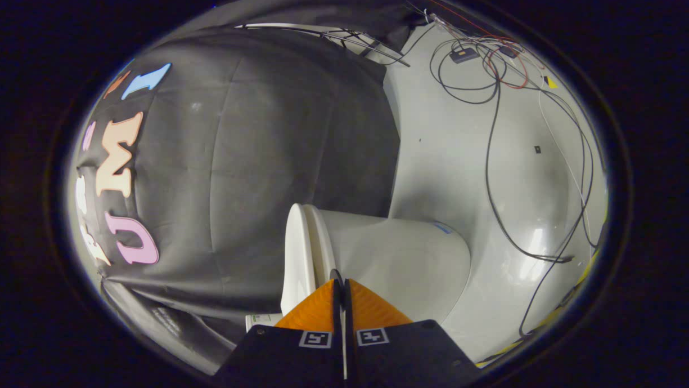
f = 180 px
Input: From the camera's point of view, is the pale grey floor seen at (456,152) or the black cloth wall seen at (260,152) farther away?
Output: the black cloth wall
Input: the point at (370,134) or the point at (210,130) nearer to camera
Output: the point at (210,130)
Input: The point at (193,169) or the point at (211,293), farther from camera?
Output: the point at (211,293)
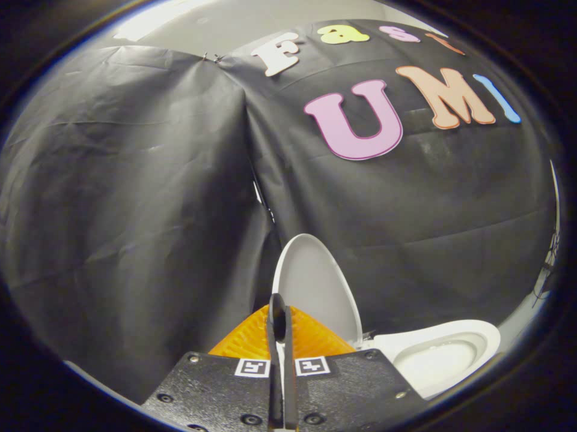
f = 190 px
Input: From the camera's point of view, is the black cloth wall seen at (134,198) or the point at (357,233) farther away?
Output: the point at (357,233)
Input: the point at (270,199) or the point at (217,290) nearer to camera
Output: the point at (217,290)
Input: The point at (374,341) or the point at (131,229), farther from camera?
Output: the point at (374,341)
